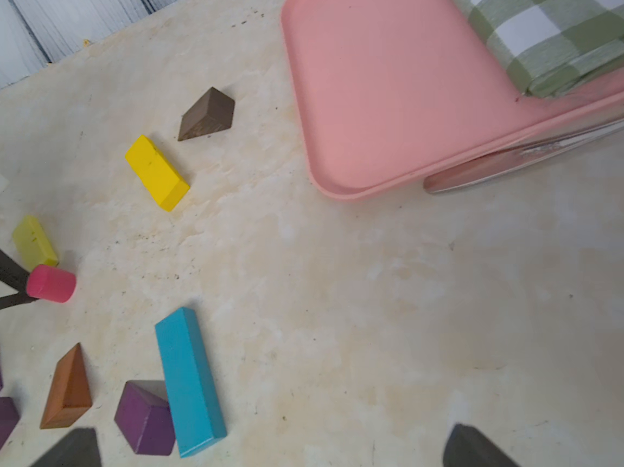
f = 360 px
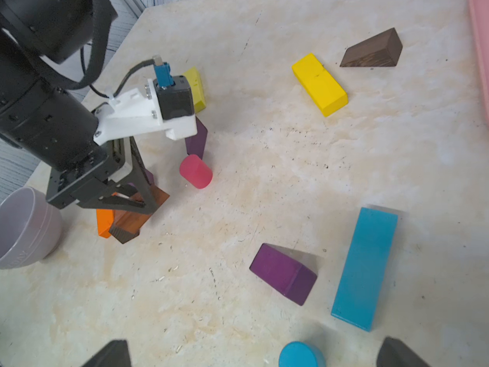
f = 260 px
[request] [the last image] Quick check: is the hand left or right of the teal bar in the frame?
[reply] left
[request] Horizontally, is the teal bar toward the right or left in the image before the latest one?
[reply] left
